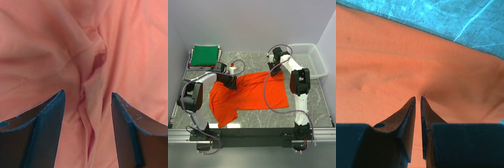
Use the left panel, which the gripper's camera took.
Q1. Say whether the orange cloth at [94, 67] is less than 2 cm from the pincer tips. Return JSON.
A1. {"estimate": false}

